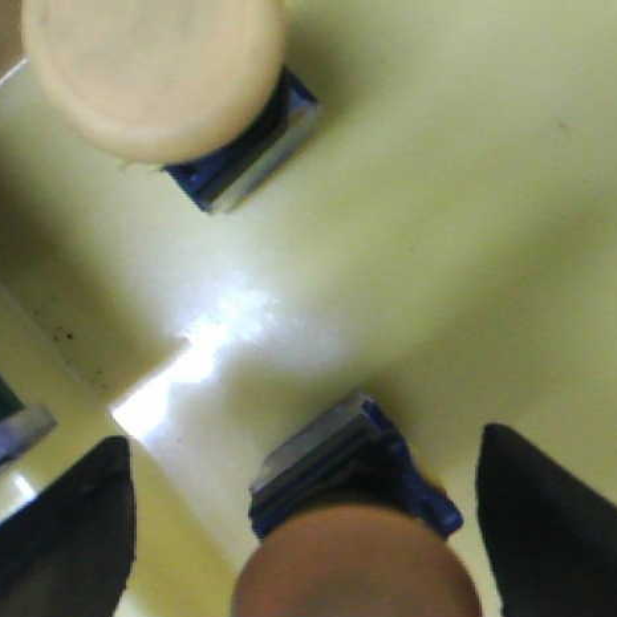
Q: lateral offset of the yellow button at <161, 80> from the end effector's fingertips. Left: 2.4cm
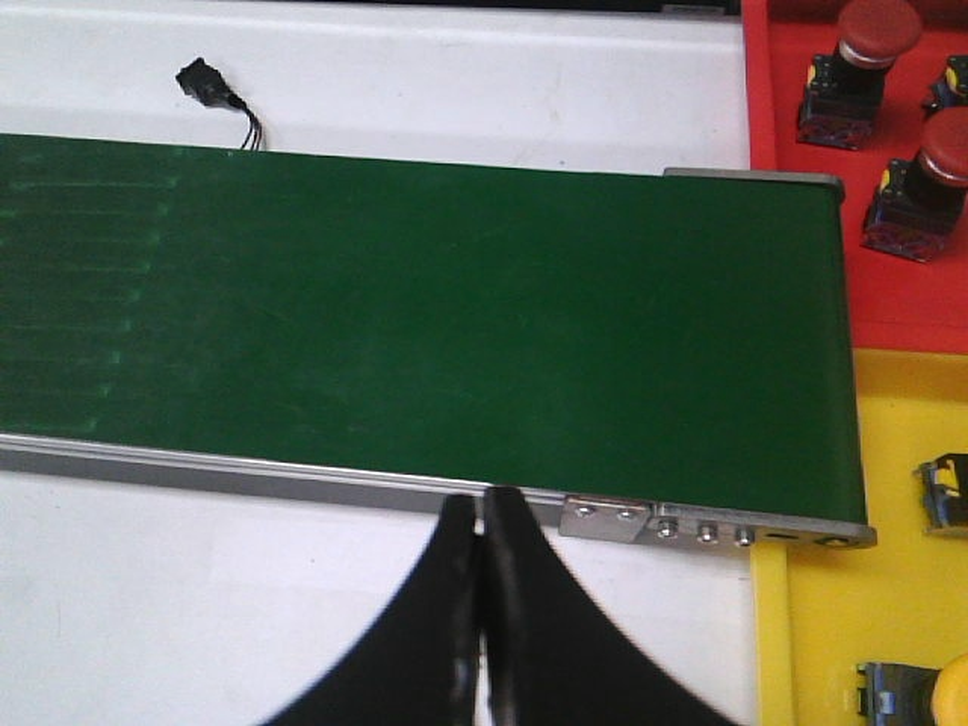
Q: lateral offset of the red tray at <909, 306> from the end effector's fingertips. Right: 21.2cm
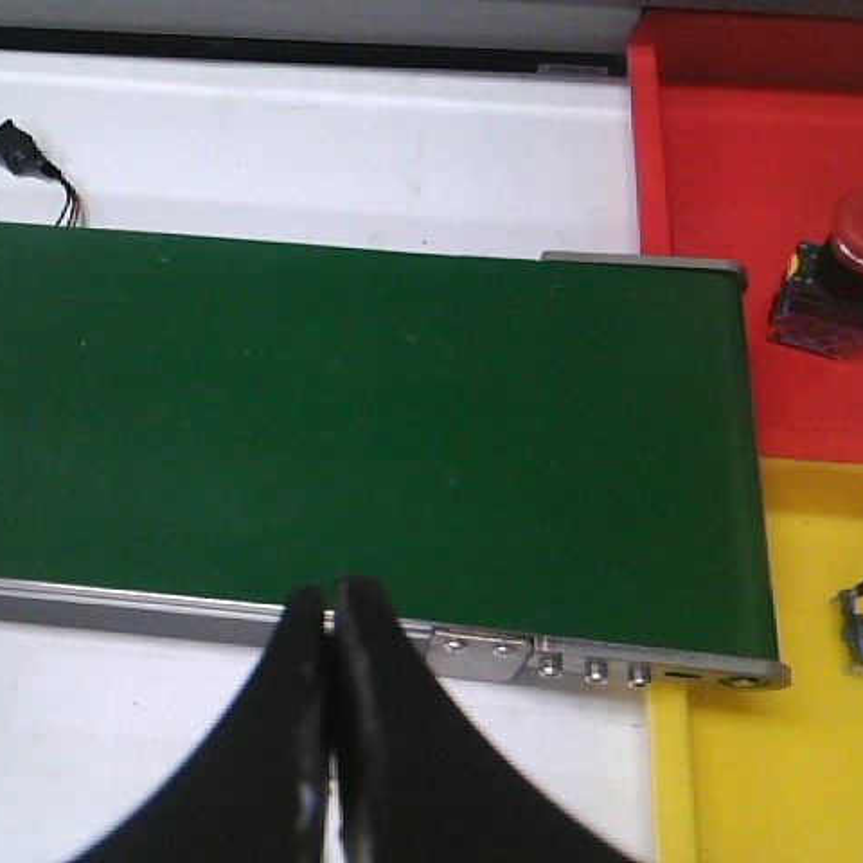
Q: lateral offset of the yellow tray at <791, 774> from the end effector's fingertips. Right: 16.5cm
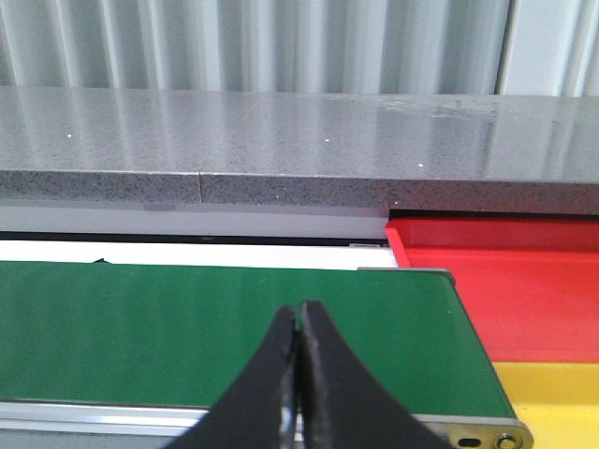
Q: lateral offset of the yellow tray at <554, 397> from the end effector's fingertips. Right: 18.1cm
